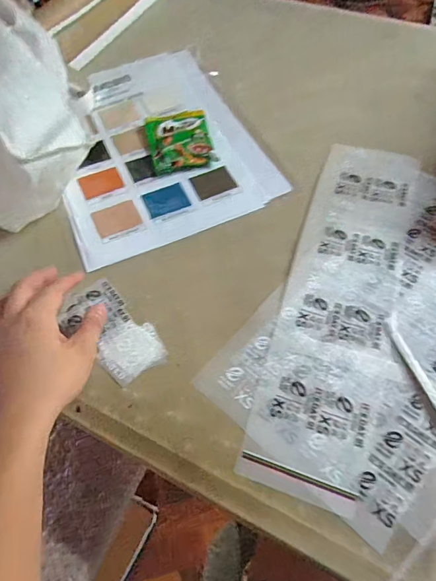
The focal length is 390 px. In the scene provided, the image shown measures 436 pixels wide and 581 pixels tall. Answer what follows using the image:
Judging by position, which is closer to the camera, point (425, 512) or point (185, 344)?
point (425, 512)

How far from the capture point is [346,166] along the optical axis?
1.554ft

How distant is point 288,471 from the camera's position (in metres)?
0.311

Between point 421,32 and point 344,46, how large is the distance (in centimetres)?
11.2

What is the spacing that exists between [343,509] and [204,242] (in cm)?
28.2

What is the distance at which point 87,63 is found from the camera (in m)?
0.588

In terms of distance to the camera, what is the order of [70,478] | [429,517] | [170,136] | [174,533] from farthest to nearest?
[174,533] → [170,136] → [70,478] → [429,517]

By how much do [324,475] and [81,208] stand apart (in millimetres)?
382

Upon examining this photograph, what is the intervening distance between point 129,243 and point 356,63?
449 mm

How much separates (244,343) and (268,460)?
104 millimetres

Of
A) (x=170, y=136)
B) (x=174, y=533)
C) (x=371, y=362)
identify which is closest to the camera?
(x=371, y=362)

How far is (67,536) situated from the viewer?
38.4 cm

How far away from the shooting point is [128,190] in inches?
18.75

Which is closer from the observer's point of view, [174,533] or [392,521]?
[392,521]

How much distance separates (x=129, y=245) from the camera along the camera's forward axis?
435 mm

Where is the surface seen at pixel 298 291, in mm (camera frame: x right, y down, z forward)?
(82, 1, 391)

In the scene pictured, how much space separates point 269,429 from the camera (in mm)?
326

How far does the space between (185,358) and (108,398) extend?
0.252ft

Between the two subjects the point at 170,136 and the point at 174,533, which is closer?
the point at 170,136

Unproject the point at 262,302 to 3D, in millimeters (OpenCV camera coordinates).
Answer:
(45, 12, 388)

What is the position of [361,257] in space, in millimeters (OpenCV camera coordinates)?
(152, -35, 407)

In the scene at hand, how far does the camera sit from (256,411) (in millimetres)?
334

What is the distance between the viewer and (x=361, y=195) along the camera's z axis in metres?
0.452
